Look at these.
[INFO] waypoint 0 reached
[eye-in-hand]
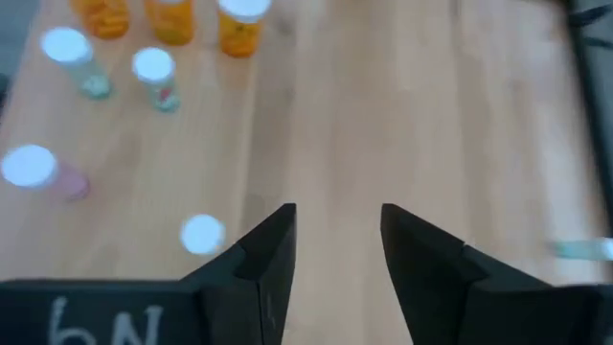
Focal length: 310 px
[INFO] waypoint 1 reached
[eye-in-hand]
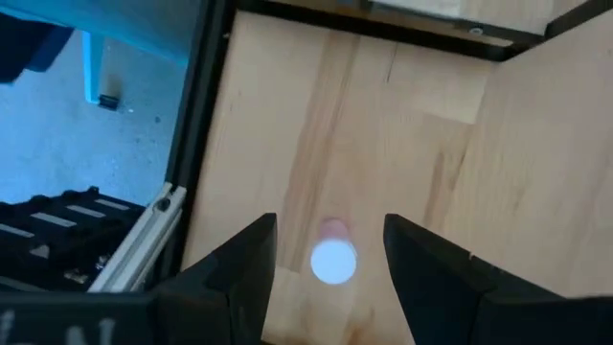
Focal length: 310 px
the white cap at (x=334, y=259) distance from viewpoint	181 millimeters
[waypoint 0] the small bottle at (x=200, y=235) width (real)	28 millimeters
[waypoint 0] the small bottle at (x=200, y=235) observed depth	206 millimeters
